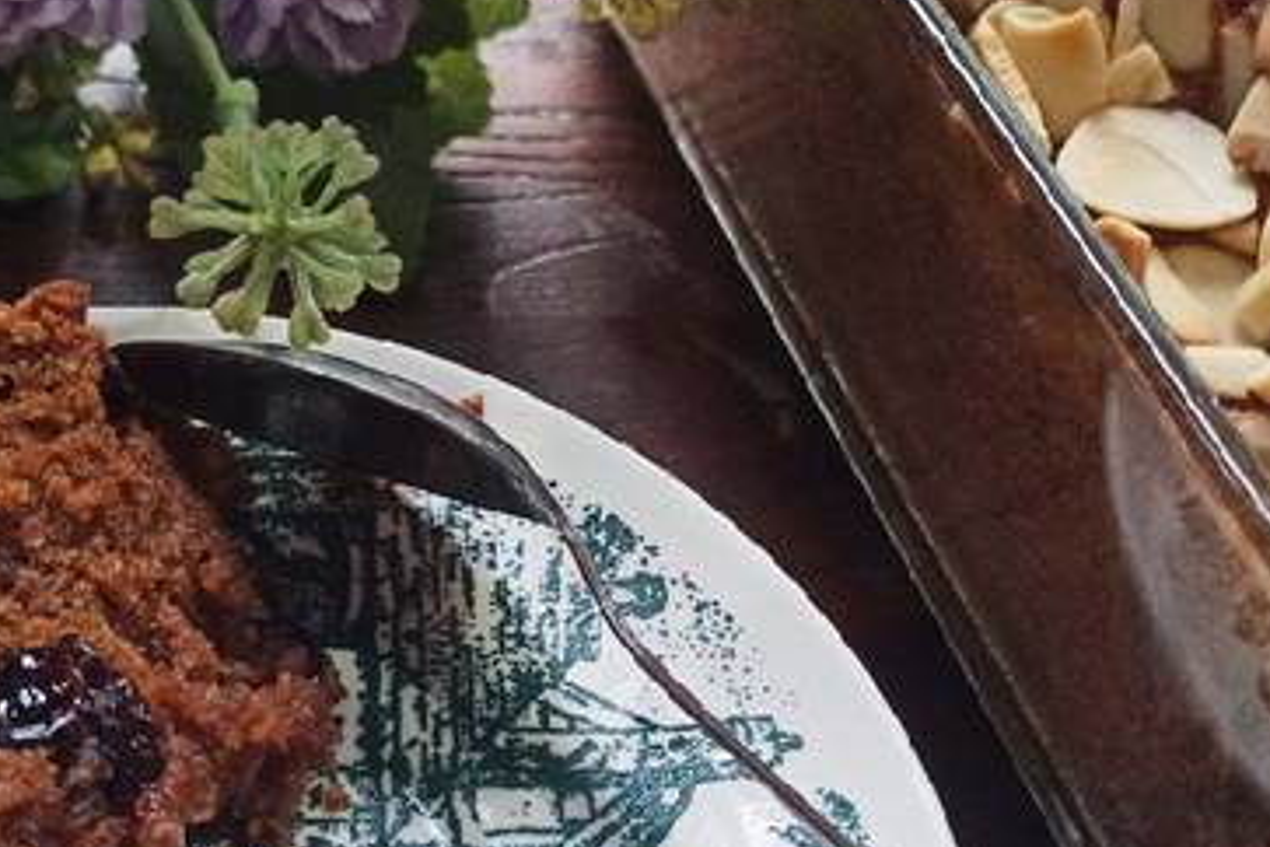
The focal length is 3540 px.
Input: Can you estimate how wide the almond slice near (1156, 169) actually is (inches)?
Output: 0.5 inches
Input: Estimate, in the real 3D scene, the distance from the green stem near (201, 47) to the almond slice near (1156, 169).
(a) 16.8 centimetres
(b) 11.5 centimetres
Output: b
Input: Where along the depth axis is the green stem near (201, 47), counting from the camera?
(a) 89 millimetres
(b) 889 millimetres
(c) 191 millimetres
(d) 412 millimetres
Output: d
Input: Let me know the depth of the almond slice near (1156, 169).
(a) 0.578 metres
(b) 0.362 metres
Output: b
